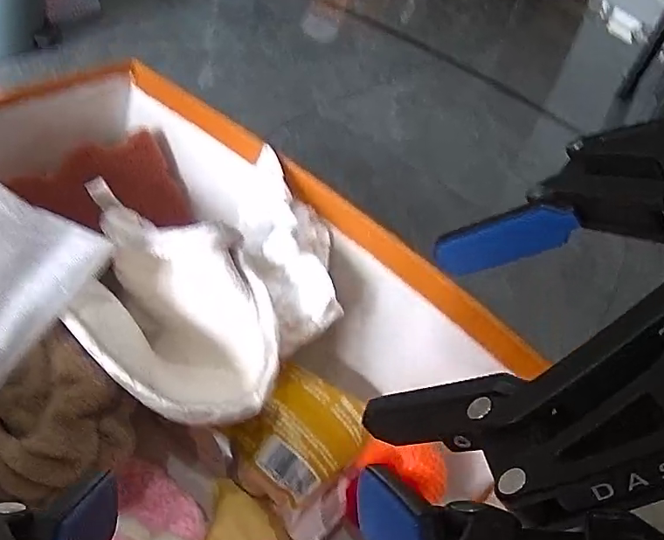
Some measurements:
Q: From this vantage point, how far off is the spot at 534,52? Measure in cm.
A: 250 centimetres
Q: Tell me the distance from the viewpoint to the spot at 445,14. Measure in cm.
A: 252 centimetres
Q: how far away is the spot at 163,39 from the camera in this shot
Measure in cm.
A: 162 centimetres
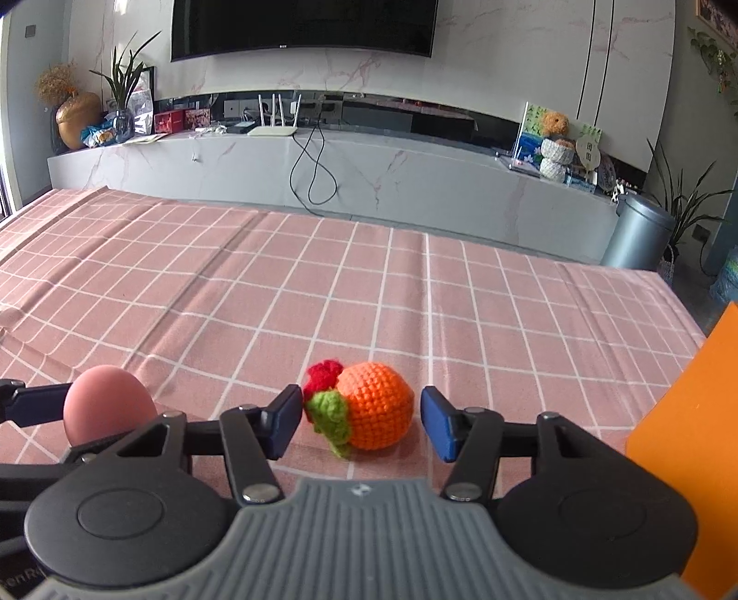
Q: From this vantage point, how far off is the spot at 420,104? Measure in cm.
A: 127 centimetres
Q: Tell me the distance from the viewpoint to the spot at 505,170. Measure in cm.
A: 117 centimetres
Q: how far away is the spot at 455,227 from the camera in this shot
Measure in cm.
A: 133 centimetres
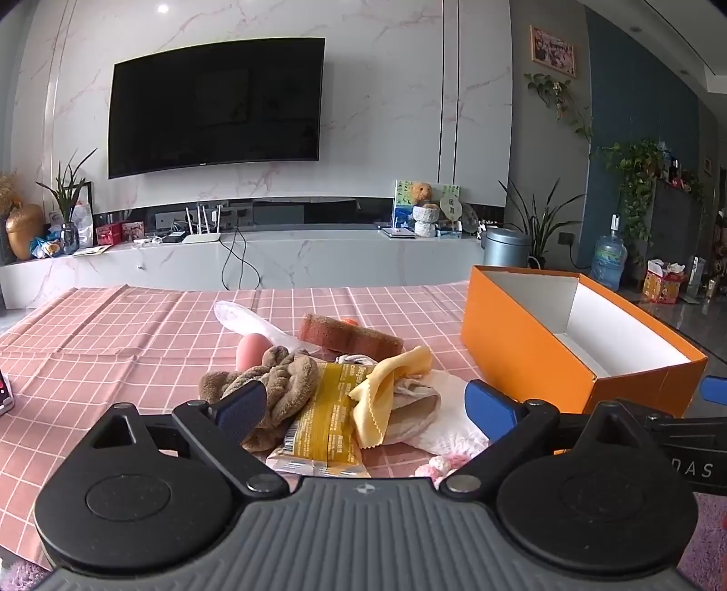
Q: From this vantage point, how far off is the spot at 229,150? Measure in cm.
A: 150 centimetres
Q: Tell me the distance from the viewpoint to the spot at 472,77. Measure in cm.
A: 163 centimetres
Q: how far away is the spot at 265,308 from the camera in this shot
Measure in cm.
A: 60 centimetres
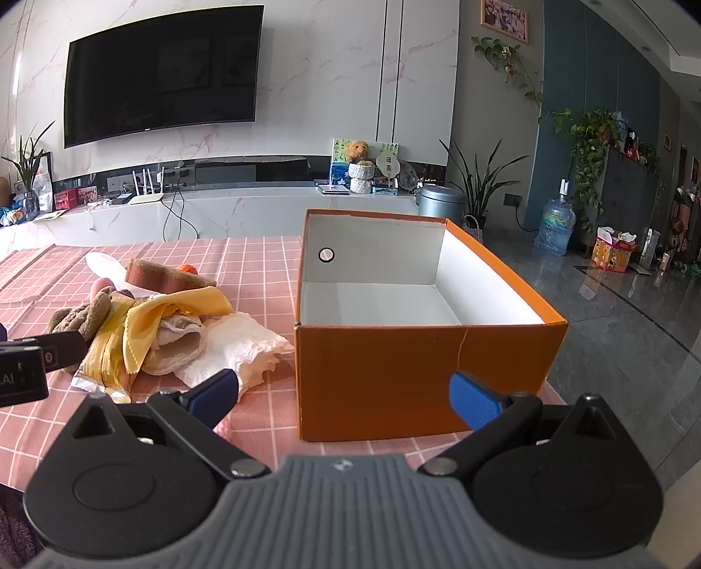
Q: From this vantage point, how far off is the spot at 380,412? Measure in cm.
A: 24 centimetres
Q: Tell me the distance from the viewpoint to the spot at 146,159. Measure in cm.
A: 152 centimetres
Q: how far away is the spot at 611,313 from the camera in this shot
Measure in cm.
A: 135 centimetres
